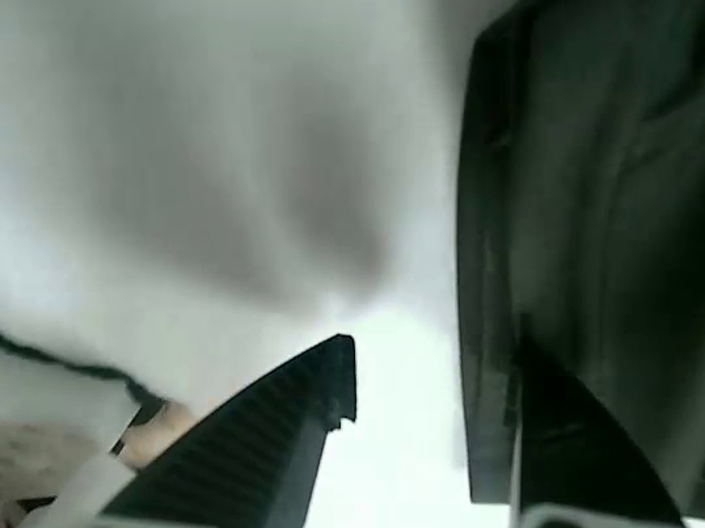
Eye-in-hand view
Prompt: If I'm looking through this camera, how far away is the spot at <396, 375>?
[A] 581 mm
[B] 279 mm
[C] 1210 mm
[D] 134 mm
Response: [D]

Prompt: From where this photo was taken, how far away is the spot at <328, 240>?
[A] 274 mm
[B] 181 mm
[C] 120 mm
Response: [C]

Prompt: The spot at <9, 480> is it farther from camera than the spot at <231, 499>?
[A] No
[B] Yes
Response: [B]

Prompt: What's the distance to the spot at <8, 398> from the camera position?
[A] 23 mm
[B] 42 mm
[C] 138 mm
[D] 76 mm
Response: [C]

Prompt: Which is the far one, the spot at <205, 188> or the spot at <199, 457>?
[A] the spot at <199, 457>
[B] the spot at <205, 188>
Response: [B]

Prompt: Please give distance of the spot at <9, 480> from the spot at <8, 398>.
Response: 22 mm

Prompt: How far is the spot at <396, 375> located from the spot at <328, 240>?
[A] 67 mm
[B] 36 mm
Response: [B]

